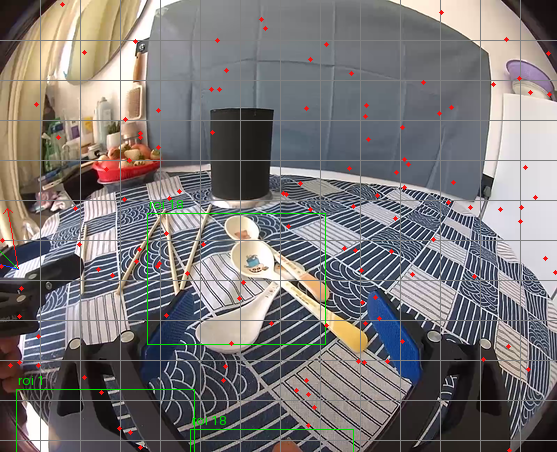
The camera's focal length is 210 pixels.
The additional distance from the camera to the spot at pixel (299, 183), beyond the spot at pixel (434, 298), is 29.4 cm.
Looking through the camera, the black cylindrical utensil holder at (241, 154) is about 31.1 cm away.
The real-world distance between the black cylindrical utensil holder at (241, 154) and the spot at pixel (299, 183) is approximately 19.3 cm.
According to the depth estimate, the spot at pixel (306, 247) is 25.7 cm from the camera.
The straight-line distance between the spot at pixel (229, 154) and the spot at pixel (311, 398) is 31.9 cm.
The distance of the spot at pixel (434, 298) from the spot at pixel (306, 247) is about 16.7 cm.
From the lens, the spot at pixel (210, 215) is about 31.9 cm away.
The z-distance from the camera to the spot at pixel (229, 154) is 31.0 cm.
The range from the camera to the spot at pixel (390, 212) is 37.8 cm.
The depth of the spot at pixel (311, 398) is 10.4 cm.
